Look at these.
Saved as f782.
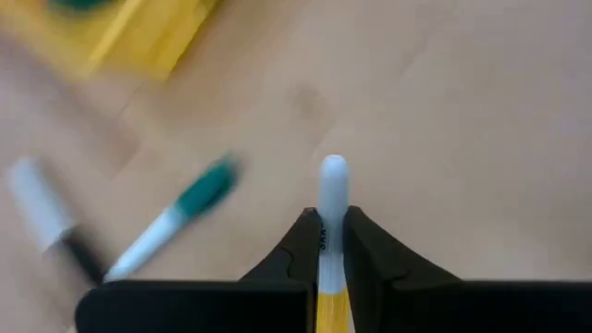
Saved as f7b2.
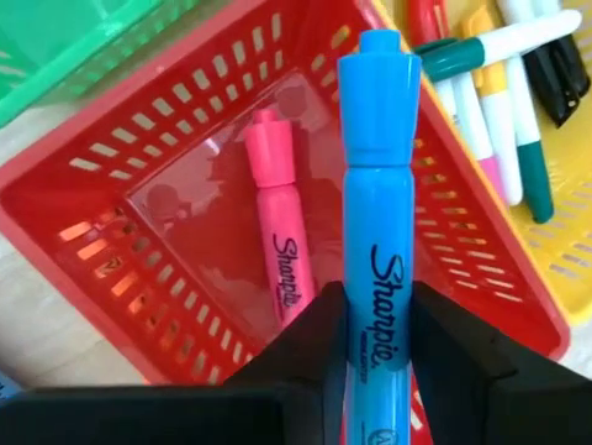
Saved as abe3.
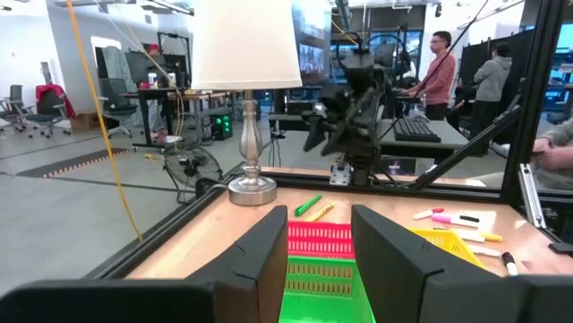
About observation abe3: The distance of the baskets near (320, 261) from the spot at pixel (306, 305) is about 0.069 meters.
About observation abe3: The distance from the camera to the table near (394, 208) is 0.758 meters.
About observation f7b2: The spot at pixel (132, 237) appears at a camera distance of 0.158 meters.
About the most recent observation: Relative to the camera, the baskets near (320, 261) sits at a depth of 0.404 meters.
